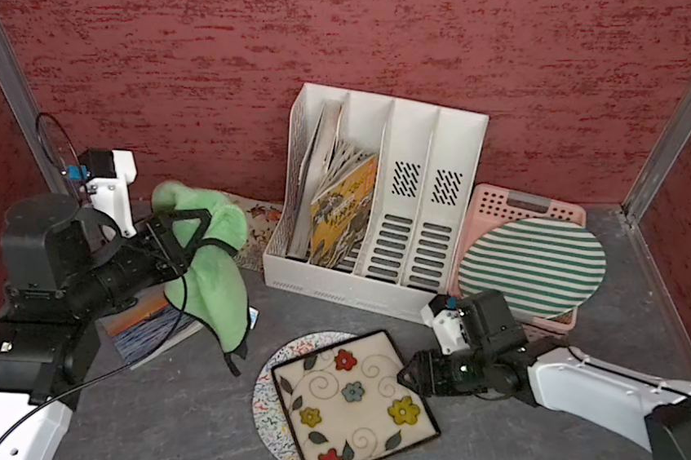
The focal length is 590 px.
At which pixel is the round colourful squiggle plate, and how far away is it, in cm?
(272, 421), 92.5 cm
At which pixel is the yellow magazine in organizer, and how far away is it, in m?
(337, 216), 1.011 m
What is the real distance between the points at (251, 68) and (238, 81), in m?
0.038
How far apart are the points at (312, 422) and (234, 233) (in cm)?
38.0
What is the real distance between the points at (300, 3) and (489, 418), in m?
0.722
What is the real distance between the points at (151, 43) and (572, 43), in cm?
70.2
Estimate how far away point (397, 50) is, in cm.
99.3
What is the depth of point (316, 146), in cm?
98.0
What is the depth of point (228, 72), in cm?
103.0
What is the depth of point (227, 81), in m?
1.043
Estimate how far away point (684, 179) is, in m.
1.115
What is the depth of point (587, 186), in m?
1.235
